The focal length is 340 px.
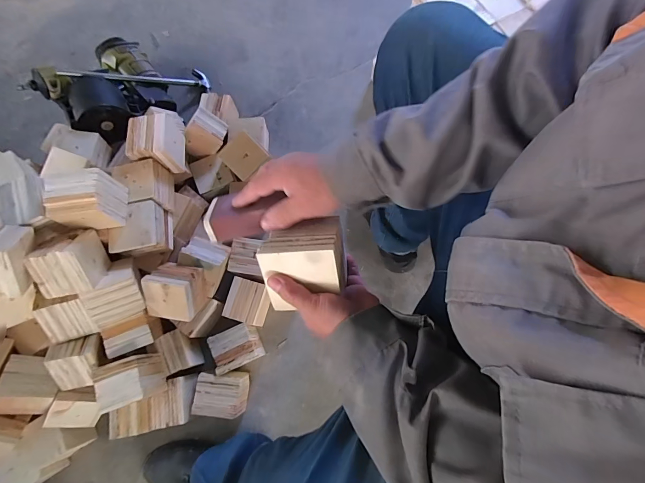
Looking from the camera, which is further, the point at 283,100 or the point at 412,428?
the point at 283,100

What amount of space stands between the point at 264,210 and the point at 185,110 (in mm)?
785

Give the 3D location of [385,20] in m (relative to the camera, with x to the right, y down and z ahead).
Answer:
(0.198, -0.698, 1.071)

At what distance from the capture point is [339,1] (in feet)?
3.623

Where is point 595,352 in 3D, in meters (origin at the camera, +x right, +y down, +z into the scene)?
(0.122, 0.049, 0.151)

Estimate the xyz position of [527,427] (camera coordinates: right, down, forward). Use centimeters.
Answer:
(9.8, 8.9, 16.2)

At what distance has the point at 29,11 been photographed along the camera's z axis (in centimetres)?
113.4

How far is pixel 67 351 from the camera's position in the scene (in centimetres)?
65.5

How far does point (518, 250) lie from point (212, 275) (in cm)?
64.5

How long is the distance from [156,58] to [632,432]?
134.7 centimetres

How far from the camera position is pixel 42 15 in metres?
1.124

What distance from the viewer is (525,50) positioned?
0.914 ft

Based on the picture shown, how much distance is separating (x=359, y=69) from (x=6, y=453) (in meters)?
1.272

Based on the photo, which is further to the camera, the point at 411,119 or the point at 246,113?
the point at 246,113

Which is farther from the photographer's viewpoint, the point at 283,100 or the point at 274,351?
the point at 283,100

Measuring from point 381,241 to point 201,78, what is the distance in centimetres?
75.8

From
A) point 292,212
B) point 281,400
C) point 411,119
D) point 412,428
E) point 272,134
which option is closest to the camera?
point 412,428

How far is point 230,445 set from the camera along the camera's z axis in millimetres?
622

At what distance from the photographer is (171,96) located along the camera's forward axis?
0.985 metres

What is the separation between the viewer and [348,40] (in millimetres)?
1060

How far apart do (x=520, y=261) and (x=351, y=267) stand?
269 mm

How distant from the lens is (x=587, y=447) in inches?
5.67

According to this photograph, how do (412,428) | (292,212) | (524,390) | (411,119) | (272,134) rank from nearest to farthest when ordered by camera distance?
(524,390), (412,428), (411,119), (292,212), (272,134)
